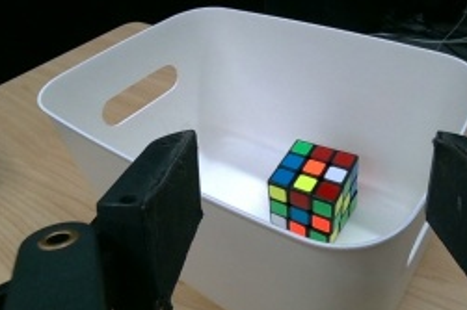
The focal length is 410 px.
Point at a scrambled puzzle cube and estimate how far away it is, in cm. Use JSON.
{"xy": [313, 190], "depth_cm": 30.5}
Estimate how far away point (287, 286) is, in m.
0.20
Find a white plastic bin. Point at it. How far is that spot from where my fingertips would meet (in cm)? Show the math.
Where the fingertips would meet: at (313, 177), depth ≈ 11.2 cm
White plastic bin: at (261, 43), depth ≈ 35.7 cm
Forward = object depth - fingertip depth = 35.7 - 11.2 = 24.5 cm
Right of the fingertips ≈ -2.6 cm
Down from the fingertips ≈ -10.1 cm
Total distance = sqrt(forward^2 + right^2 + down^2) = sqrt(24.5^2 + (-2.6)^2 + (-10.1)^2) = 26.6 cm
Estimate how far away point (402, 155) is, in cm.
33.4
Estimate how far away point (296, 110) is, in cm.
37.6
